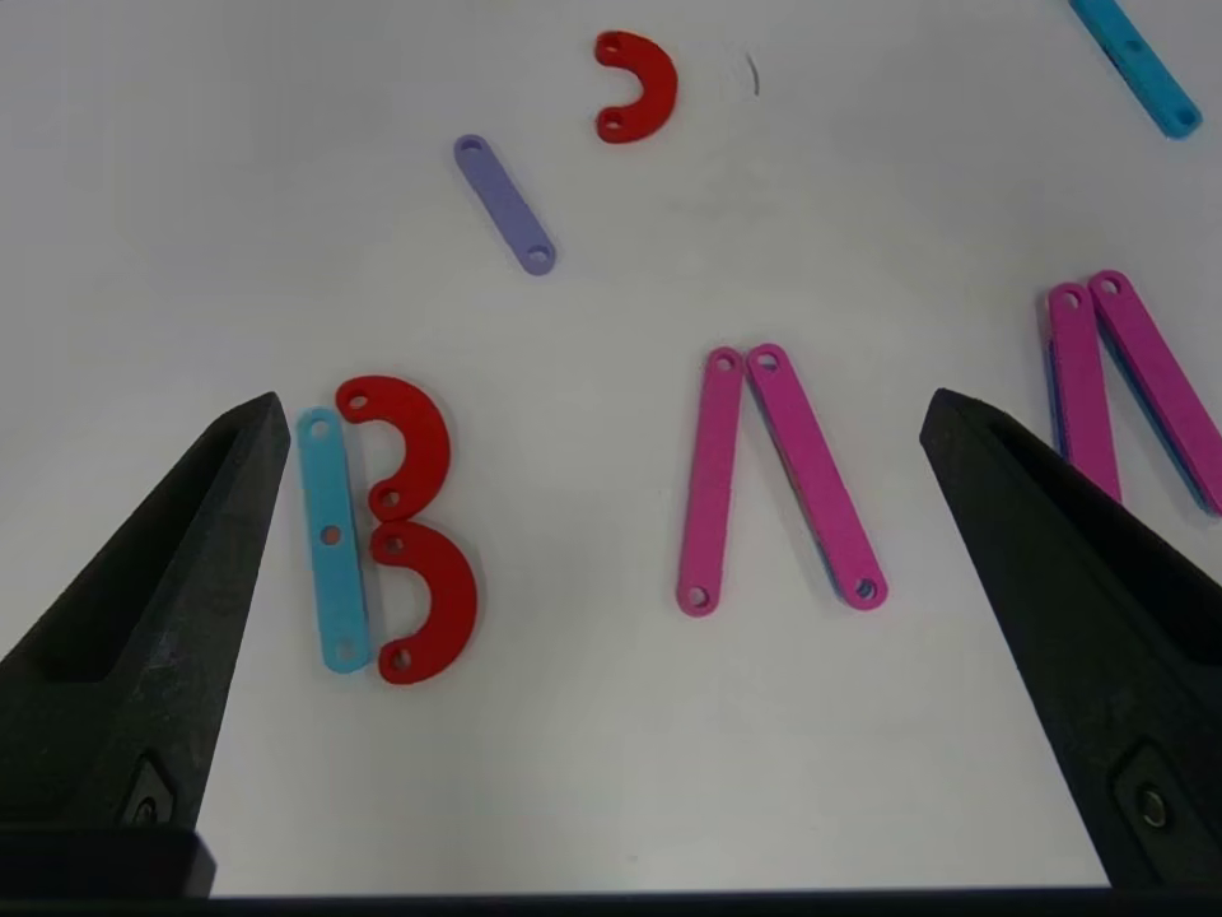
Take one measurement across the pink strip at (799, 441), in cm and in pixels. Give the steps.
Real size ~ 13.2 cm
Edge pixels: (759, 346), (871, 608)
Size in pixels = sqrt((871 - 759)**2 + (608 - 346)**2) = 285 px
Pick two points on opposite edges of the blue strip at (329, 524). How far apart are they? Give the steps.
Real size ~ 12.0 cm
Edge pixels: (315, 409), (349, 672)
Size in pixels = sqrt((349 - 315)**2 + (672 - 409)**2) = 265 px
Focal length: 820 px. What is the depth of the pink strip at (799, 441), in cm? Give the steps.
Distance = focal length * real size / size in pixels = 820 * 13.2 / 285 = 38.0 cm
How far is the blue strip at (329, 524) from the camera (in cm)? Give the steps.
Distance = focal length * real size / size in pixels = 820 * 12.0 / 265 = 37.1 cm
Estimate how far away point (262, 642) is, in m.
0.363
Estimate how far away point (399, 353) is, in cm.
40.1
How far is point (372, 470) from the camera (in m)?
0.384
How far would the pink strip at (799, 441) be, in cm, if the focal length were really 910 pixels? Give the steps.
Distance = focal length * real size / size in pixels = 910 * 13.2 / 285 = 42.1 cm
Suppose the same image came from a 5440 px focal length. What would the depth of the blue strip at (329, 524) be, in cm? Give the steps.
Distance = focal length * real size / size in pixels = 5440 * 12.0 / 265 = 246.3 cm
